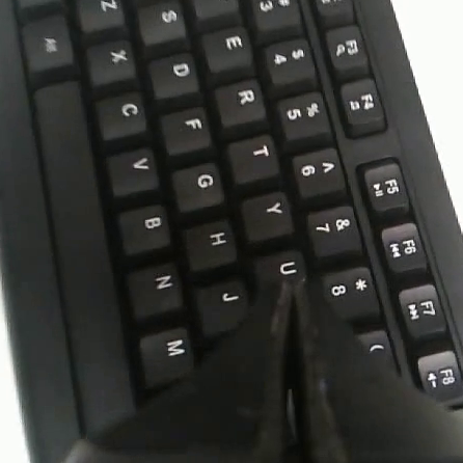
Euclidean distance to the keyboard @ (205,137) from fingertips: 2.9 inches
